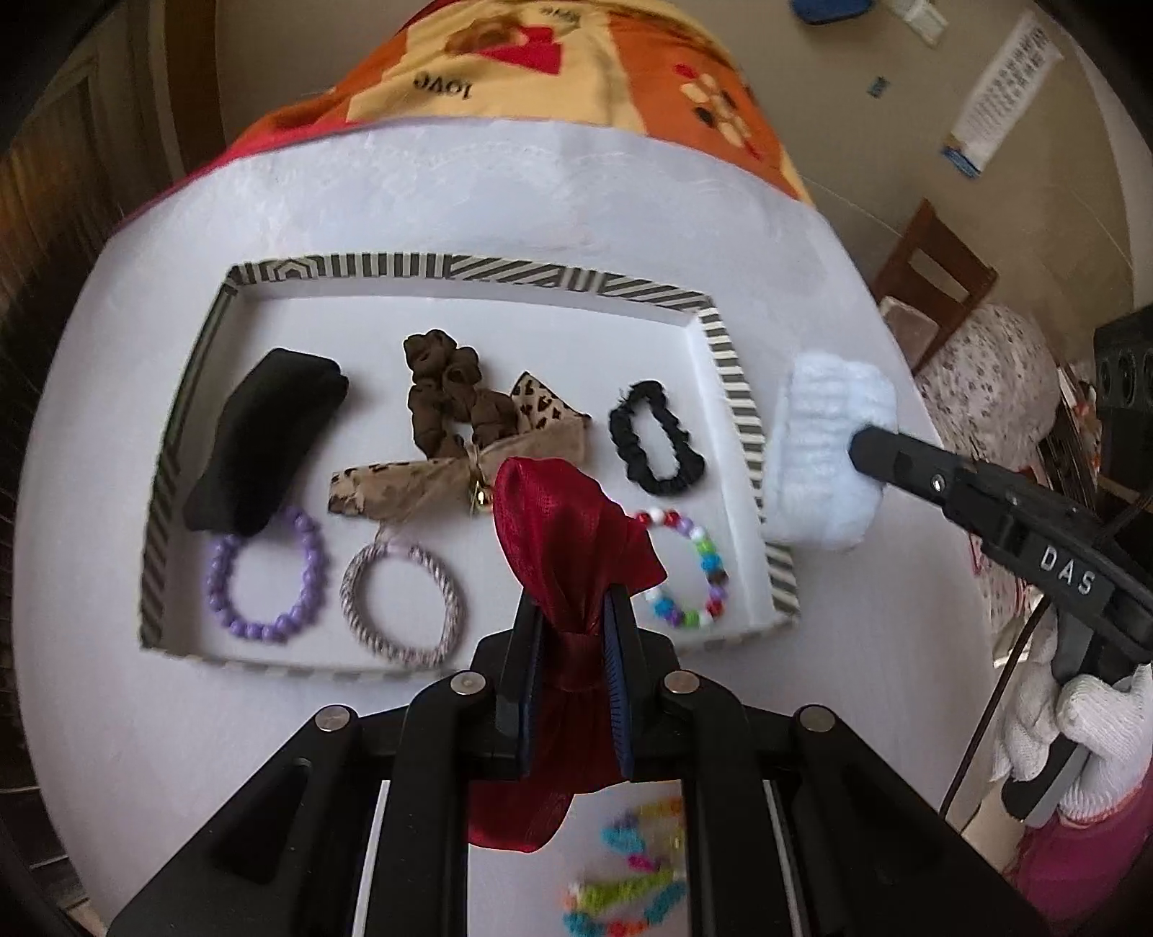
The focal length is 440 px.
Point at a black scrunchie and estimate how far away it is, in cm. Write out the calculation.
Location: (690, 466)
Edges: (625, 397), (680, 493)
Span in pixels = sqrt((680 - 625)**2 + (493 - 397)**2) = 111 px
Physical span ~ 6.6 cm
Depth = focal length * physical span / span in pixels = 440 * 6.6 / 111 = 26.2 cm
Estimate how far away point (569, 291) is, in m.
0.273
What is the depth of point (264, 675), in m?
0.157
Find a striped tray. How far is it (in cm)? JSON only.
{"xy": [506, 274], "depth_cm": 25.3}
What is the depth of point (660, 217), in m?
0.310
